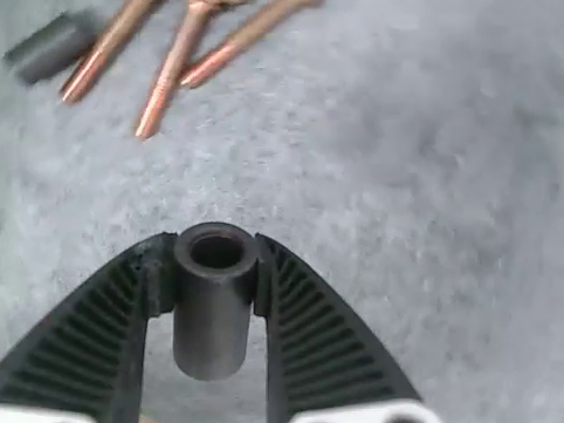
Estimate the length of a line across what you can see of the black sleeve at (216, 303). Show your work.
Physical size ≈ 4.2 cm
Endpoints: (216, 379), (218, 223)
Size in the image = √((218 - 216)² + (379 - 223)²) = 156 px
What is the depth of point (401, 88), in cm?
25.8
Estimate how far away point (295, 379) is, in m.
0.09
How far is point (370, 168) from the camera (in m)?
0.27
